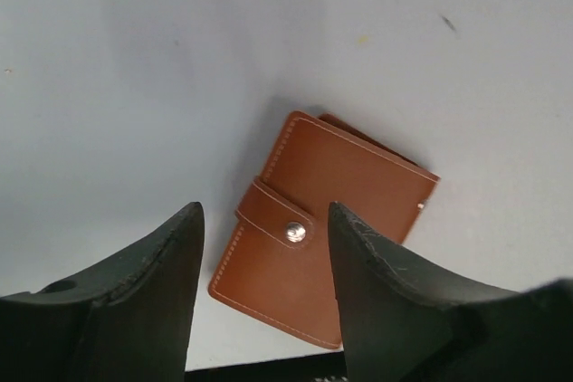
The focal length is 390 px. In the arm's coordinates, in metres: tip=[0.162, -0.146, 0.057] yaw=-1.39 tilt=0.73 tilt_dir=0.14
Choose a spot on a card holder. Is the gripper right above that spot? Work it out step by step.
Card holder: at (329, 165)
Where the gripper would land: (262, 193)
Gap right in the picture ≈ 0.032 m
Gap up in the picture ≈ 0.013 m
Picture right, in the arm's axes = (cos(yaw), sin(yaw)) = (cos(-1.39), sin(-1.39)) = (0.180, -0.984)
Picture up, in the arm's axes = (-sin(yaw), cos(yaw)) = (0.984, 0.180)
Move = gap right * picture right + gap up * picture up = 0.032 * (0.180, -0.984) + 0.013 * (0.984, 0.180) = (0.019, -0.029) m
Goal = tip + move = (0.162, -0.146) + (0.019, -0.029) = (0.181, -0.175) m
Length of the move = sqrt(0.019^2 + (-0.029)^2) = 0.035 m
Lined up (within 0.02 m)? 0.035 >= 0.02, so no
